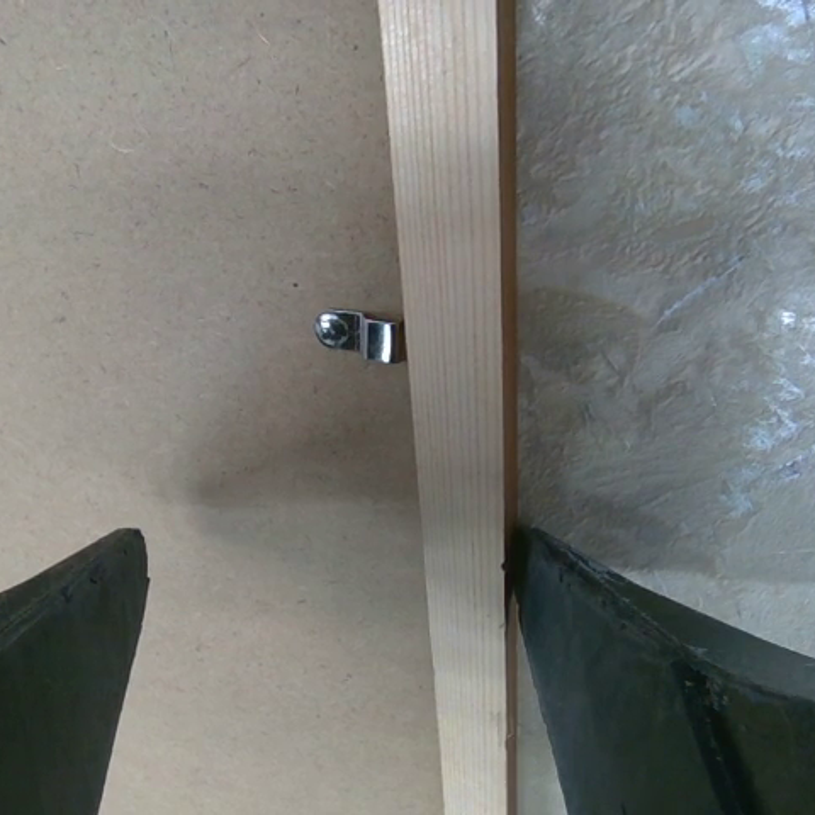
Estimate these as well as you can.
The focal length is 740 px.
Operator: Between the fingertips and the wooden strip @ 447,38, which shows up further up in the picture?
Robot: the wooden strip @ 447,38
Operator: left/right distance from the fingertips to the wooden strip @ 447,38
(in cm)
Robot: right by 1.7 centimetres
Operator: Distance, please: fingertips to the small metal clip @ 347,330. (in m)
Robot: about 0.045 metres
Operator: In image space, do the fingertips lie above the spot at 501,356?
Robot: no
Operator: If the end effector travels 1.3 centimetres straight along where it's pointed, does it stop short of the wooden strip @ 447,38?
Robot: yes
